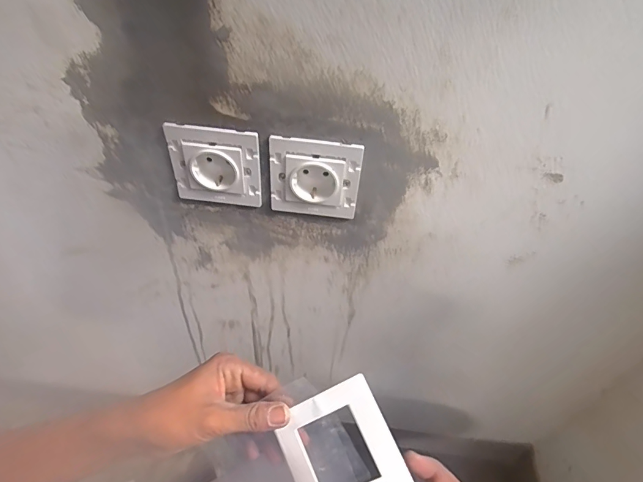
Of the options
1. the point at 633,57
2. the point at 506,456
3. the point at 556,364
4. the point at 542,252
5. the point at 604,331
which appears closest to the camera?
the point at 633,57

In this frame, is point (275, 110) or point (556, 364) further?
point (556, 364)

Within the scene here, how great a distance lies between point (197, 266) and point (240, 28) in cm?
28.5

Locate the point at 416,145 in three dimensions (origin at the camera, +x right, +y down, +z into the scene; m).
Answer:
(0.081, -0.081, 0.342)

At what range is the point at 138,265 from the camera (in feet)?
1.630

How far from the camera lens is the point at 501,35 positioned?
0.276m

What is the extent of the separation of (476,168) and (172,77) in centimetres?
26.7

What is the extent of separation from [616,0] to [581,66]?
0.041m

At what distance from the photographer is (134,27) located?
29.7 centimetres

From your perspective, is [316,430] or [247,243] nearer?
[316,430]

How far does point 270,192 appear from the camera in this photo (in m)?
0.393

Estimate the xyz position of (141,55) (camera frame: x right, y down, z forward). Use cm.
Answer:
(-14.3, -14.6, 31.8)

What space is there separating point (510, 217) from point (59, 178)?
457 mm

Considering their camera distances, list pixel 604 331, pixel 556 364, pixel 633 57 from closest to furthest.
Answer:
pixel 633 57, pixel 604 331, pixel 556 364

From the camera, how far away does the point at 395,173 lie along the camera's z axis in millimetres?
365

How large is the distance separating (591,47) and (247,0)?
23.7 centimetres

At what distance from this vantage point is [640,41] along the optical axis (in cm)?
26.6

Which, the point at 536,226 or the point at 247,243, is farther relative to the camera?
the point at 247,243

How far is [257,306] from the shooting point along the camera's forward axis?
0.535 m

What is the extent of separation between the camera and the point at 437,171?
357mm

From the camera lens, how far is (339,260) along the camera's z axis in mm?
454

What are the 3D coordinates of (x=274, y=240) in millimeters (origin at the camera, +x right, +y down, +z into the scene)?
(-52, 0, 441)

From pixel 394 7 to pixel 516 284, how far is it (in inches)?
12.64
